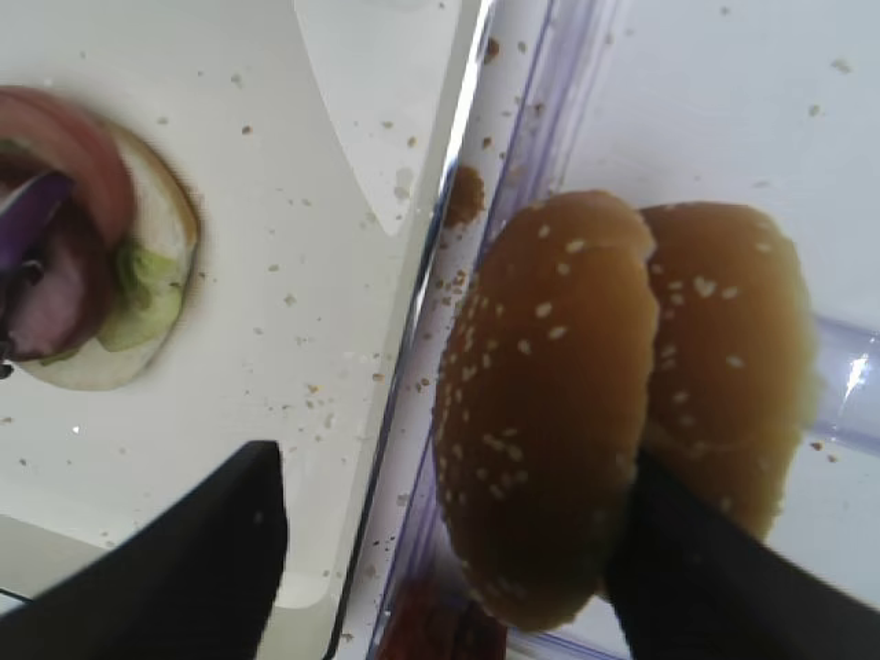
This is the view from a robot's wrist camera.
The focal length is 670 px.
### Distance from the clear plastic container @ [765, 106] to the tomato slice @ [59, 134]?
Approximately 18.2 centimetres.

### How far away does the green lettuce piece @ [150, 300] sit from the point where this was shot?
Estimated at 20.0 centimetres.

